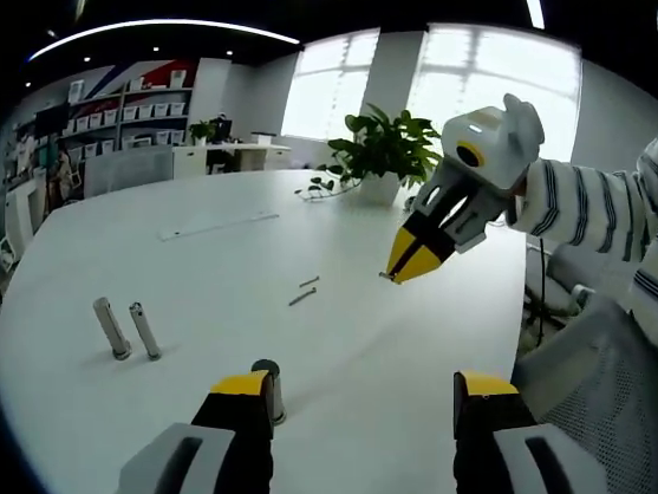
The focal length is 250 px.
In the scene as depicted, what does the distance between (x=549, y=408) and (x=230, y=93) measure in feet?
19.307

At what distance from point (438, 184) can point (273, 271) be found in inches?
10.40

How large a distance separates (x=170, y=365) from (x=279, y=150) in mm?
3339

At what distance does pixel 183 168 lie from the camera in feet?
7.796

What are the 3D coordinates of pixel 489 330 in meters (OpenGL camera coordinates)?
(0.240, -0.124, -0.306)

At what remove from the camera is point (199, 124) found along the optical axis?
2.632 meters

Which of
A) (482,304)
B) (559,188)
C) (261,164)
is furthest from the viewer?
(261,164)

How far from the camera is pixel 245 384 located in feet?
0.293

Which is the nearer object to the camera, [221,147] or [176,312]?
[176,312]

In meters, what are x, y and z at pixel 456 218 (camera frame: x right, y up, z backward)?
(0.114, 0.028, -0.205)

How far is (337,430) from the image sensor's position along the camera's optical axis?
0.540 ft

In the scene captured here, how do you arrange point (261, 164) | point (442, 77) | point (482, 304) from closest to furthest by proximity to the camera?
point (482, 304), point (442, 77), point (261, 164)

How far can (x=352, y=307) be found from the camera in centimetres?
32.4

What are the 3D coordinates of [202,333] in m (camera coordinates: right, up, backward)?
(-0.141, -0.091, -0.238)

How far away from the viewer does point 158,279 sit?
305 millimetres

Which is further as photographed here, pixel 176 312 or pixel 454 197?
pixel 176 312

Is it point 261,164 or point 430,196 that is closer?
point 430,196

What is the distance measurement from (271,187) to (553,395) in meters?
0.936

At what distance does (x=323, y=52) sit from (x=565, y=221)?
14.032 ft

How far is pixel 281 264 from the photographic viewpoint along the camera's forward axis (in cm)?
39.9

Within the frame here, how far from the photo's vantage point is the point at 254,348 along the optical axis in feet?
0.774

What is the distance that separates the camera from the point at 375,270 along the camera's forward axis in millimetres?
430

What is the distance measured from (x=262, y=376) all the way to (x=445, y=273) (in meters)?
0.448
